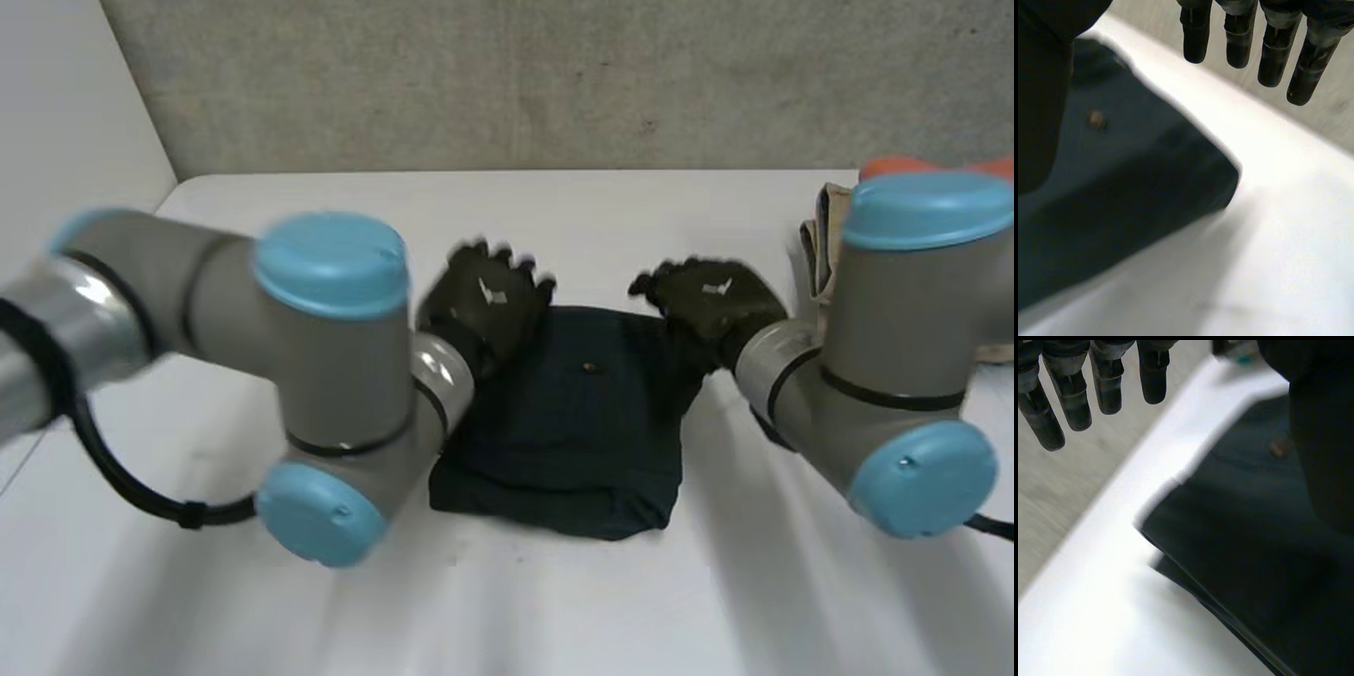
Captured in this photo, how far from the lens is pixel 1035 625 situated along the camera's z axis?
0.362 metres

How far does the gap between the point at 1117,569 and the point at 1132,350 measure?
0.611m

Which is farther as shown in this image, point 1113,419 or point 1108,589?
point 1113,419

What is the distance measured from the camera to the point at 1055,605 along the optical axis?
0.359 m

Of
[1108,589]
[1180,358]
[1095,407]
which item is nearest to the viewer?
[1108,589]

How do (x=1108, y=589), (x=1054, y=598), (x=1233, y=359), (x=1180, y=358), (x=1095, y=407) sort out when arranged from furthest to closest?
(x=1180, y=358) → (x=1095, y=407) → (x=1233, y=359) → (x=1054, y=598) → (x=1108, y=589)

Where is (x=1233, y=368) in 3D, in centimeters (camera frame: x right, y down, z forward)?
(8.2, -24.3, 50.4)

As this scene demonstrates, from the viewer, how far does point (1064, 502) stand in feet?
1.977

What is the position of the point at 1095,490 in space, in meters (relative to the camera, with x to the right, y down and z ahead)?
(-0.211, -0.042, 0.647)

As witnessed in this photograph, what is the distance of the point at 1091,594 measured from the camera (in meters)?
0.320

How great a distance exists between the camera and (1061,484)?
23.58 inches

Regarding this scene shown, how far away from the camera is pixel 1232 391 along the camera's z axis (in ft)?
1.426

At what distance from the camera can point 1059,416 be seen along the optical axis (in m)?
0.592

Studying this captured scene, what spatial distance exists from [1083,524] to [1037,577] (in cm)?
12.5

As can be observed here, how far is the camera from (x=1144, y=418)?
70.7 cm

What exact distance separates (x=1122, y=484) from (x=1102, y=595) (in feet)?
0.789

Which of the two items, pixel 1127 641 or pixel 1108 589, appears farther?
pixel 1108 589

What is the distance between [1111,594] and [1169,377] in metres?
0.670

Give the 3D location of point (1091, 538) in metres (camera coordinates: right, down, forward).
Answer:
(-0.145, 0.047, 0.426)

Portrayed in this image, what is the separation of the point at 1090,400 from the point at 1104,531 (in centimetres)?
37.5

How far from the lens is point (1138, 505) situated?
15.46 inches

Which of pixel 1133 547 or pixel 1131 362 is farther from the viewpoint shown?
pixel 1131 362

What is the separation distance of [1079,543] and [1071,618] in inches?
6.02
